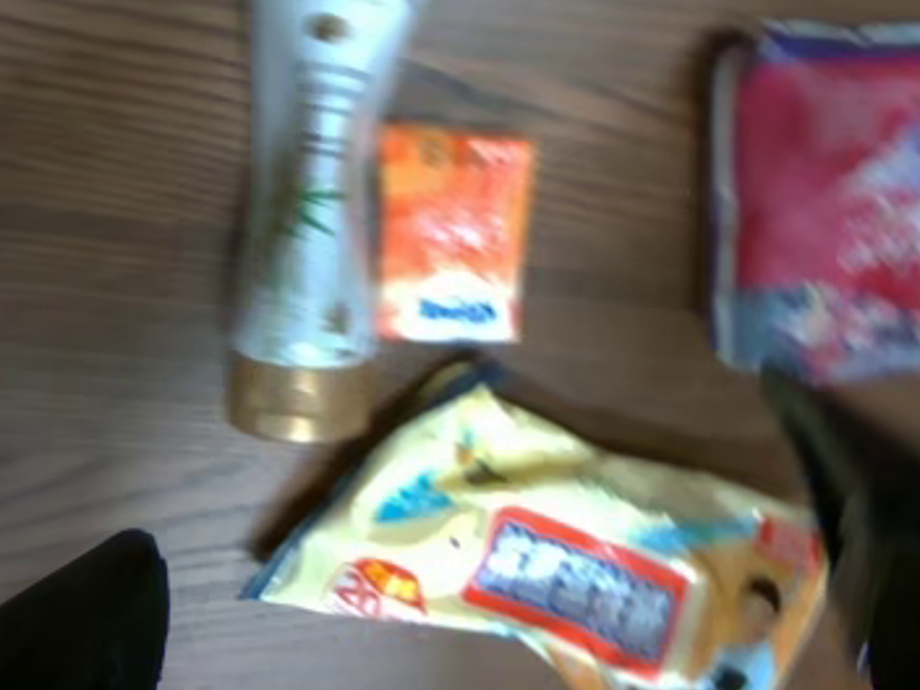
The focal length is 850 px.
1. Figure out the length of the small orange sachet. Measure in centimetres. Return JSON.
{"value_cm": 7.3}
2. To grasp the small orange sachet, what opening width is needed in centimetres? Return JSON.
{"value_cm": 4.8}
3. Roughly how far is the snack bag at <497, 529> from the small orange sachet at <453, 173> in the actual scene in centimetres? Return JSON.
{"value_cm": 13.6}
